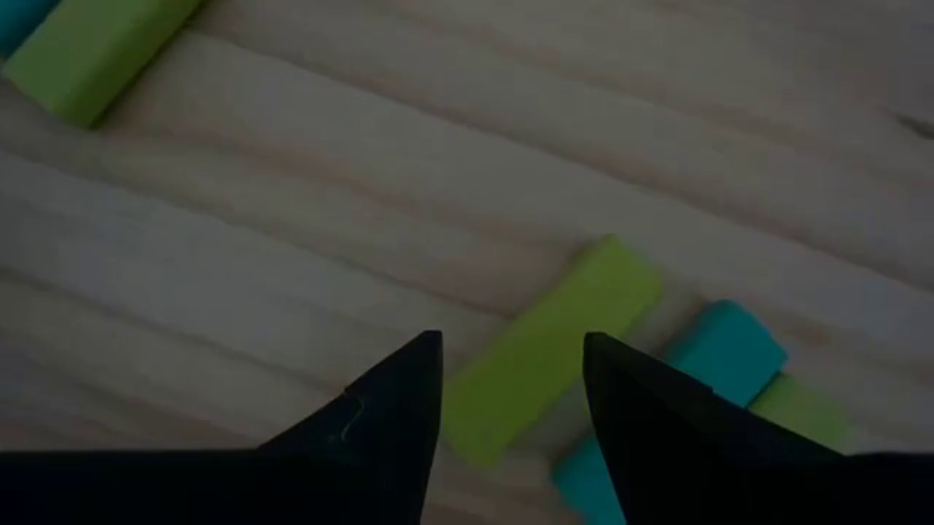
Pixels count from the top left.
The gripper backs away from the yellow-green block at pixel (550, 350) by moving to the left.
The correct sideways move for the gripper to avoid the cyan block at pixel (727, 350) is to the left.
